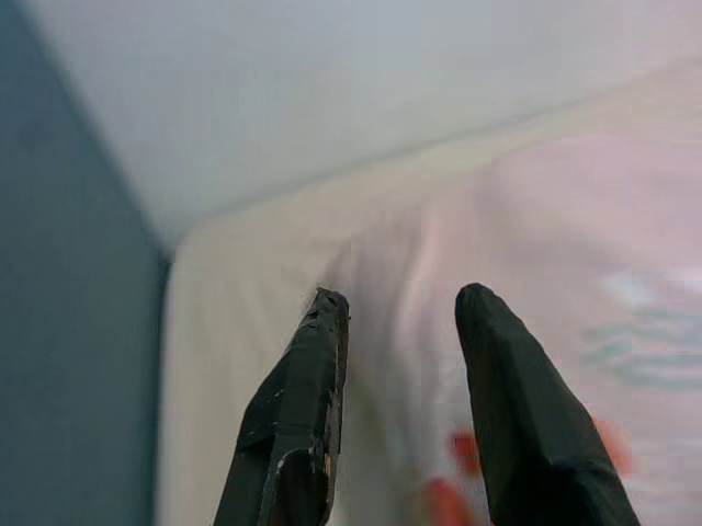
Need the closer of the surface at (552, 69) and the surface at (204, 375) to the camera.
The surface at (204, 375).

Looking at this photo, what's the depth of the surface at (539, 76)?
About 86.2 cm.

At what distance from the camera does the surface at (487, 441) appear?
About 7.8 cm.

